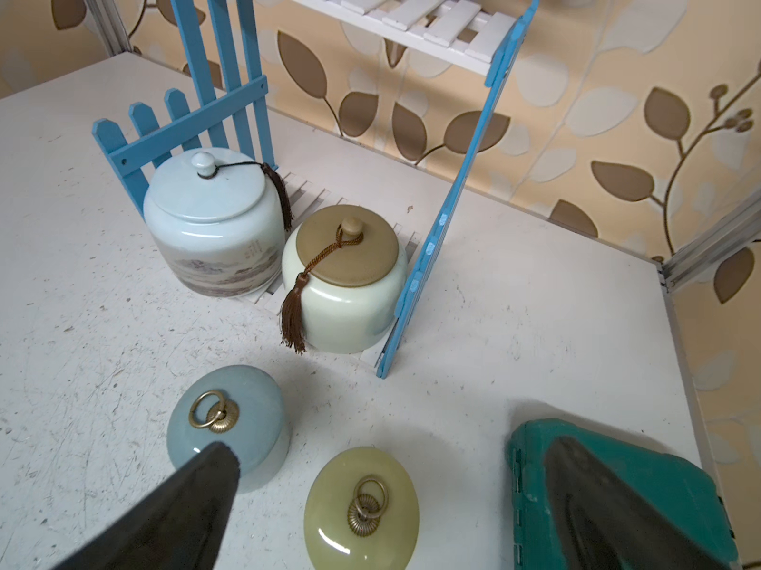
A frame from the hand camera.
Drag the teal tool case near (x=671, y=483) horizontally toward the nearest side edge of the frame. Which of its sides is at the front, left or right? Format: JSON
=> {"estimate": "right"}
If someone blew on the pale blue jar near (x=256, y=438) from the side facing the middle of the photo, which way would it drift in the image, right or left? Format: JSON
=> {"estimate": "left"}
Does a rightward nudge carry the pale blue jar near (x=256, y=438) toward the centre or away from the centre of the image? Format: JSON
=> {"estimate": "toward the centre"}
